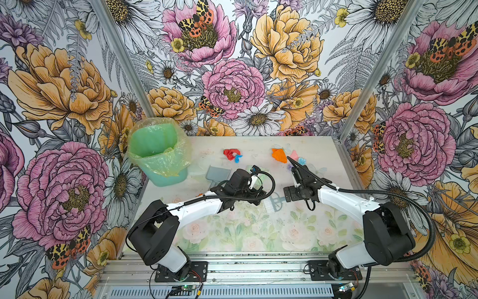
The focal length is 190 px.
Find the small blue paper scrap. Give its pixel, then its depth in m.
(236, 159), 1.109 m
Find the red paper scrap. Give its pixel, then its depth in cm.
(228, 152), 109.6 cm
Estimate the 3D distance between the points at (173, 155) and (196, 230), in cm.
35.5
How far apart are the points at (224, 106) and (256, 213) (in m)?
0.612
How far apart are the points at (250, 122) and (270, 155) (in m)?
0.241
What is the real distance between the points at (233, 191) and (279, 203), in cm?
37.0
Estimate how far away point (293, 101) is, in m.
1.076
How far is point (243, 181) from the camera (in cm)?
67.7
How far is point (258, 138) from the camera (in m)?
1.244
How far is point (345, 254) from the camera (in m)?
0.619
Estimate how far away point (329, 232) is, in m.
0.861
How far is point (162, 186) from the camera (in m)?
1.000
